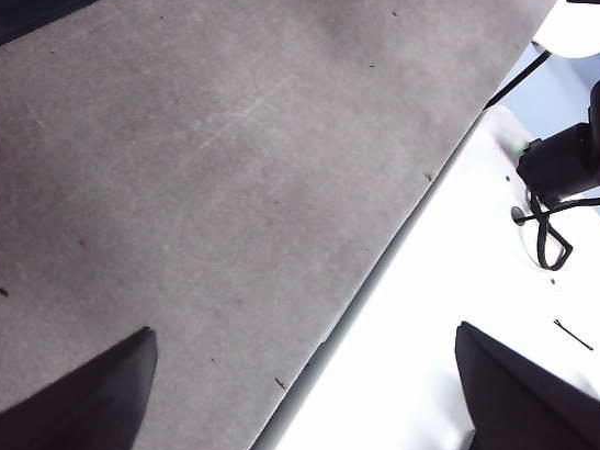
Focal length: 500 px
Operator: Report the point-to-point distance between the surface at [14, 137] and the surface at [340, 366]. Report lengths in cm. Return JSON.
Robot: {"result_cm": 23.2}
Operator: How far does the camera sit from the surface at [75, 368]? Report lengths in cm. Return JSON.
Robot: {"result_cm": 25.2}
Operator: How far from the camera would you say the surface at [14, 137] is? Report lengths in cm. Return JSON.
Robot: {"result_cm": 26.5}
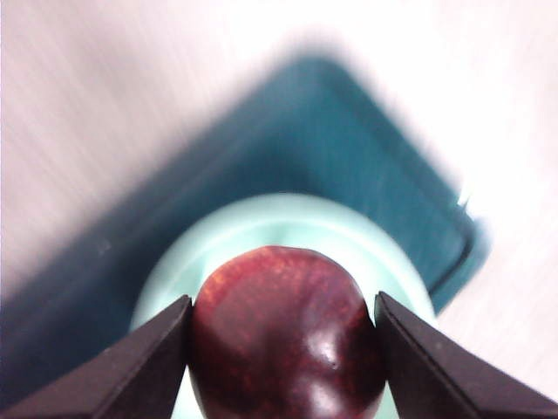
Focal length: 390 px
Operator: Report the point-to-point distance between the surface at [174, 157] and the surface at [398, 145]. Report lengths in cm. Return JSON.
Robot: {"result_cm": 12.8}
Operator: How far does the camera sit from the surface at [398, 145]? Report lengths in cm. Return JSON.
Robot: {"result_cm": 23.2}
Operator: How far from the camera would you say the surface at [367, 367] is? Report lengths in cm. Return JSON.
Robot: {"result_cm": 10.1}
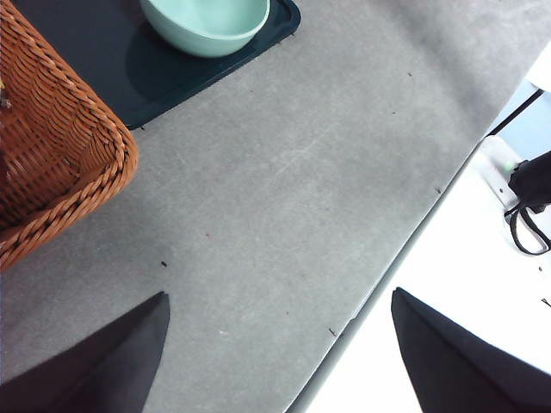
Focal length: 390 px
Operator: Report the point-to-point distance between the surface at [244, 94] and the surface at [401, 185]. Report lengths in cm. Return JSON.
Robot: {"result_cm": 19.8}
Operator: How far does the camera sit from the surface at [206, 367]? Report lengths in cm. Return JSON.
Robot: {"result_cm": 30.2}
Operator: How far from the camera would you say the surface at [244, 94] is? Report lengths in cm. Return JSON.
Robot: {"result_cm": 39.8}
